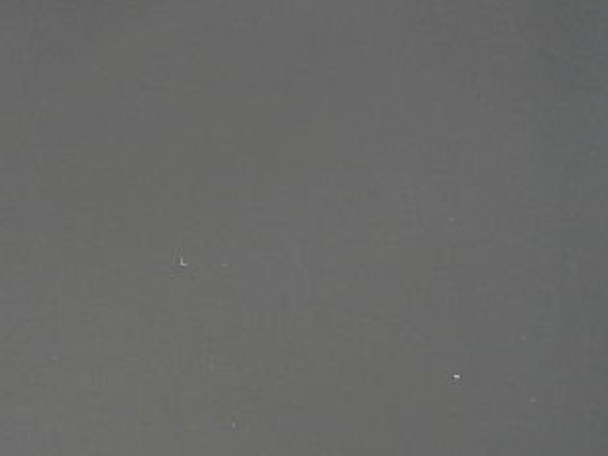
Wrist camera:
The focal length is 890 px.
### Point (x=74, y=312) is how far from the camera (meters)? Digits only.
0.345

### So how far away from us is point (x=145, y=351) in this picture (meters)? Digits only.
0.345

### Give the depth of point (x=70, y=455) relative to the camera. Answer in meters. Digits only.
0.344

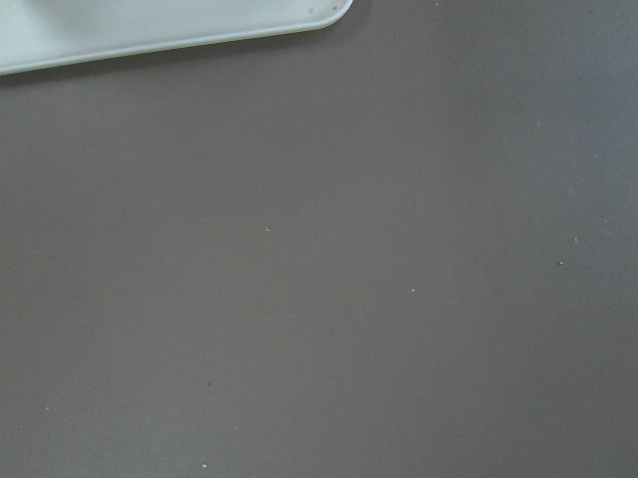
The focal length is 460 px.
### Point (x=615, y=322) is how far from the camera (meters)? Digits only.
0.333

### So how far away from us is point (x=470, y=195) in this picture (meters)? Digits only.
0.334

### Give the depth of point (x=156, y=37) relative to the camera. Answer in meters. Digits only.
0.333

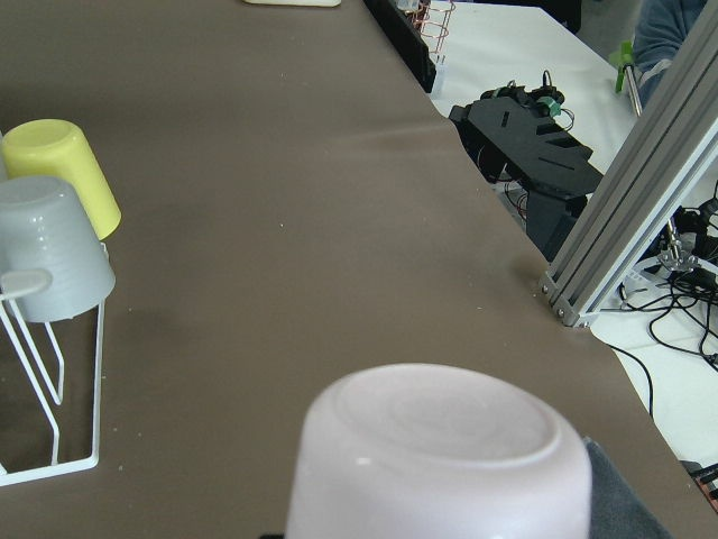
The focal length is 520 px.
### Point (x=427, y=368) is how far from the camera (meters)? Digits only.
0.113

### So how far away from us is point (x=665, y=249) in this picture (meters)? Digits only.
0.771

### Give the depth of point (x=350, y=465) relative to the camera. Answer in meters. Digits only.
0.085

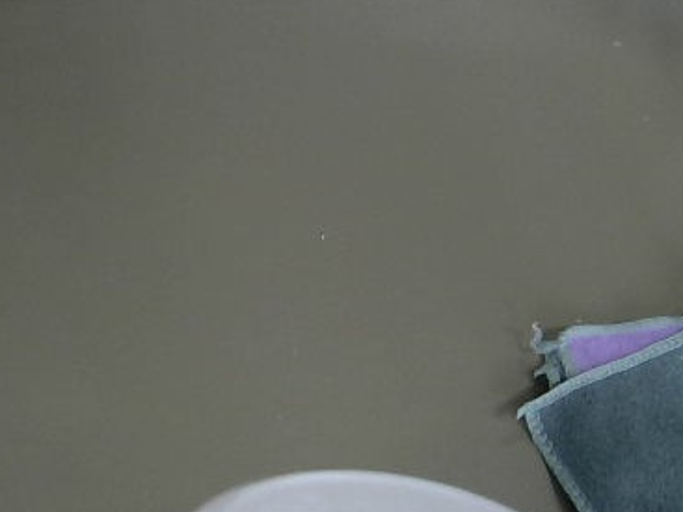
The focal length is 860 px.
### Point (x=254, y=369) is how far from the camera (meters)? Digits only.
0.357

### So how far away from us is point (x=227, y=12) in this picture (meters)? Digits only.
0.439

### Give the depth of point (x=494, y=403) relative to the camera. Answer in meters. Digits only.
0.381

